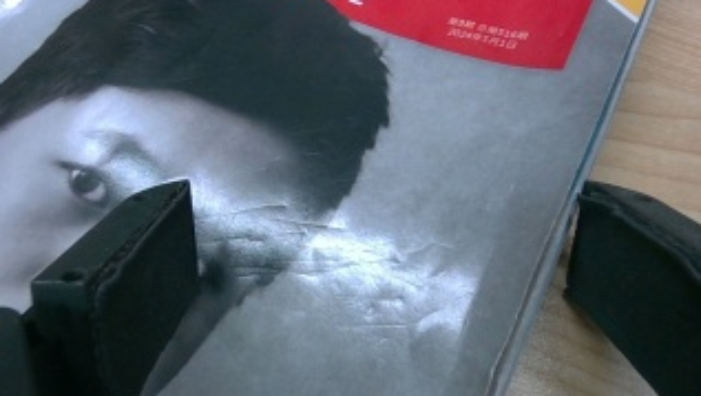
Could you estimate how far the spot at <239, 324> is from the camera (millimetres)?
96
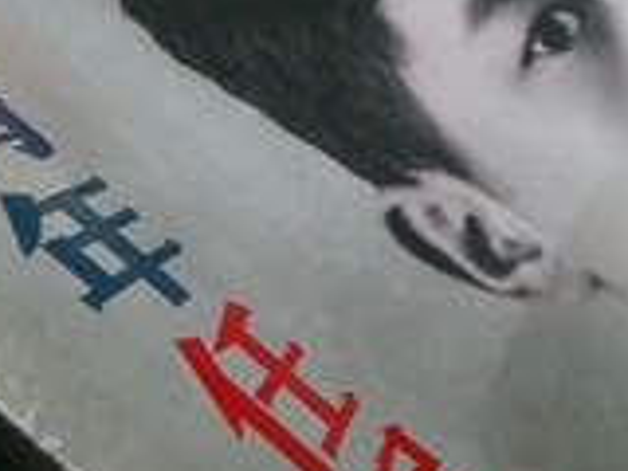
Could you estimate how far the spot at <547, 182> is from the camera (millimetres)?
111
